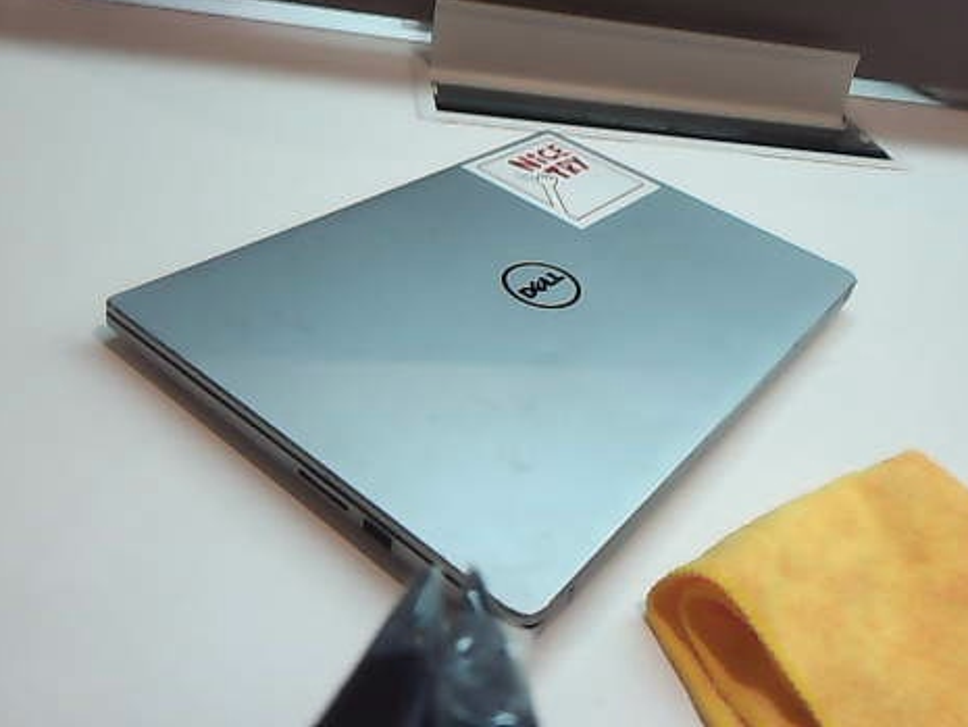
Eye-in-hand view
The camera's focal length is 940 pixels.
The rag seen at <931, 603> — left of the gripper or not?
No.
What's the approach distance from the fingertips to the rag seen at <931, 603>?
6.9 inches.
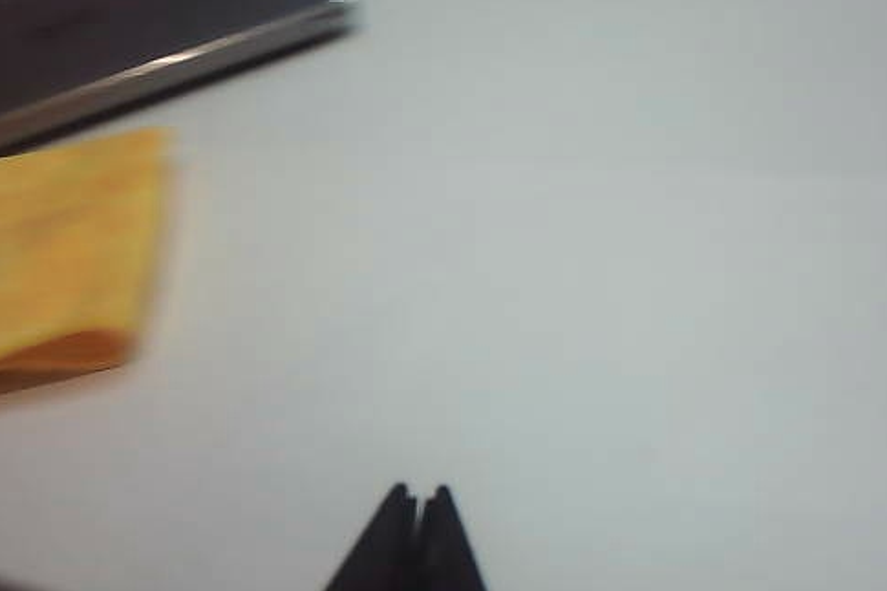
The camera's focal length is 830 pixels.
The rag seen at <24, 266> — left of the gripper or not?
Yes.
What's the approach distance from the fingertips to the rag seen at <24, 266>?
7.8 inches.
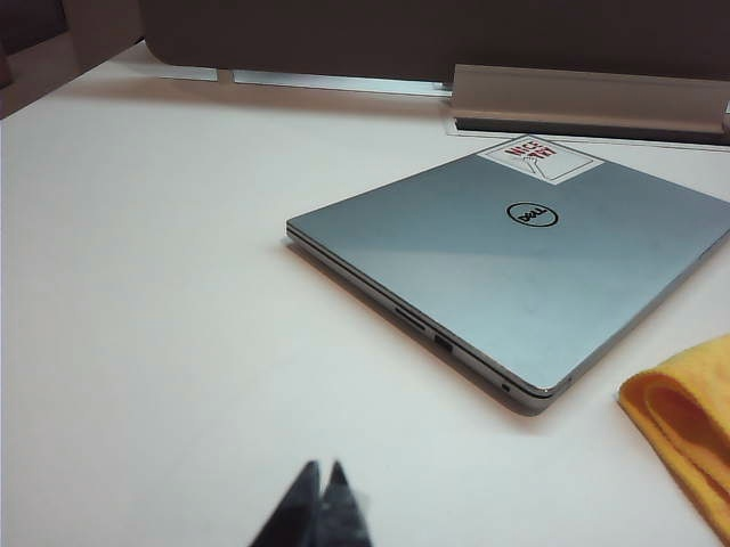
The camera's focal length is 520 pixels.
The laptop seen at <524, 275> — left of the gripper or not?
No.
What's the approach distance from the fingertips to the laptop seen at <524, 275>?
9.3 inches.
